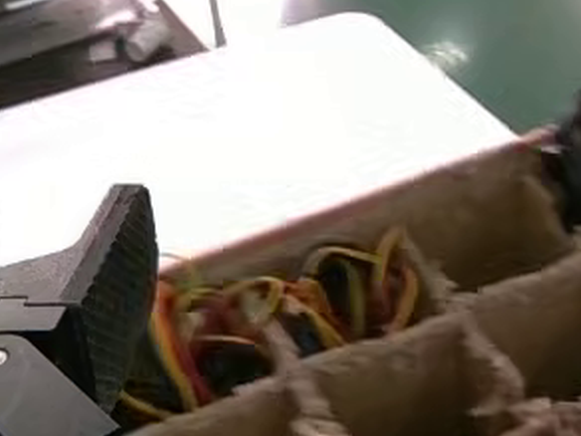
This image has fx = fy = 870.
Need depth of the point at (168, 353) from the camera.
0.445m
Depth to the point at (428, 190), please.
0.514m
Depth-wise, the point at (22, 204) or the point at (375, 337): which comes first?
the point at (375, 337)
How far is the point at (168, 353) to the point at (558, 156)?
0.261m
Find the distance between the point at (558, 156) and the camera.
0.524m
